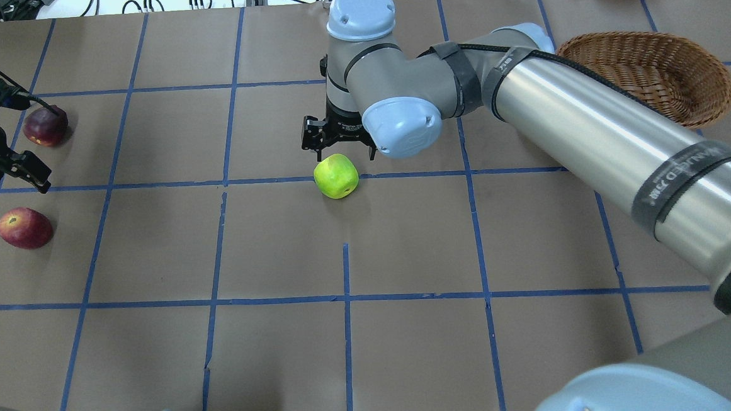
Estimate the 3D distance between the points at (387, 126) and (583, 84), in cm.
17.9
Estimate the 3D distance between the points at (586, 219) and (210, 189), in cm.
73.2
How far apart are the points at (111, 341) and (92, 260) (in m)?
0.161
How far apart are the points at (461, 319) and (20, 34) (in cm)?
122.4
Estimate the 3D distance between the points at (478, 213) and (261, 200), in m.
0.420
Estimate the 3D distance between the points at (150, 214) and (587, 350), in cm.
83.2
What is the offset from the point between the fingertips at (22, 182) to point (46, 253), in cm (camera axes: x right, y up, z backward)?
-1.6, -13.7, -8.7
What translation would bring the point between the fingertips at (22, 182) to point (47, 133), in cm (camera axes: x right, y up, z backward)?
-4.8, 10.2, -13.9
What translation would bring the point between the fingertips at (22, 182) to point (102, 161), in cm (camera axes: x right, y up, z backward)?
4.9, 4.6, -16.9
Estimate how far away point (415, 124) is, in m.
0.445
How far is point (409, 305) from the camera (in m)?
0.775
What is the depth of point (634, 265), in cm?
78.5
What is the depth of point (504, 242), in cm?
81.4
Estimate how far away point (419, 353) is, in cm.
74.2
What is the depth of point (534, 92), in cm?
40.9
